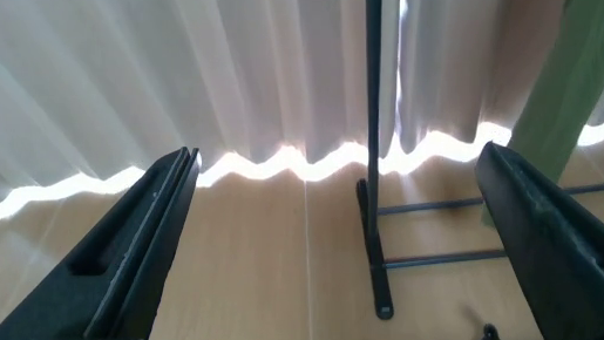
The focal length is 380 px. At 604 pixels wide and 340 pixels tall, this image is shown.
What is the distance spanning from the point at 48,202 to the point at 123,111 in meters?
0.489

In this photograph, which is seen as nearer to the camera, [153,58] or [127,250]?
[127,250]

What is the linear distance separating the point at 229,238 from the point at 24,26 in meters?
0.667

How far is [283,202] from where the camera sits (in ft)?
3.543

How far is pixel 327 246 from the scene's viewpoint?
965 mm

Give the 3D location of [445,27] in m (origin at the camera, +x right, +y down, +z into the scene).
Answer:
(0.310, -0.311, 0.835)

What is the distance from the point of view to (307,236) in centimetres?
99.3

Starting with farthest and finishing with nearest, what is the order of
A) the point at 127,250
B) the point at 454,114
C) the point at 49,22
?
the point at 454,114, the point at 49,22, the point at 127,250

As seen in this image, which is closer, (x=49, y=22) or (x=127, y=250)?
(x=127, y=250)

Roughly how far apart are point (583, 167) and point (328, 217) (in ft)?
2.237

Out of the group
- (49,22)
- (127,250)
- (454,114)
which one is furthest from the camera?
(454,114)

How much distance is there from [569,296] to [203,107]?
0.996 m

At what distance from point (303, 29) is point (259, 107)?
24.6cm

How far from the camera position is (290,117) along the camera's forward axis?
3.487 feet

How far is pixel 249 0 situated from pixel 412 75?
1.326ft

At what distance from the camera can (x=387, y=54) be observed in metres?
0.881

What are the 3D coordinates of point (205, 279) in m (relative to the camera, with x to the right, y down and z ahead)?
(-0.240, 0.272, 0.960)

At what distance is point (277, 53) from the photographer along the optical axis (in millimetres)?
912

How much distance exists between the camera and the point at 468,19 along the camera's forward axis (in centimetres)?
82.1

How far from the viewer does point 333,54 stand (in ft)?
3.024

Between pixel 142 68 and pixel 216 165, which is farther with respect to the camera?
pixel 216 165

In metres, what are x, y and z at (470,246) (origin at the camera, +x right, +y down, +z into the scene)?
(0.398, 0.181, 0.901)

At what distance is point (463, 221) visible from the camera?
3.113 feet
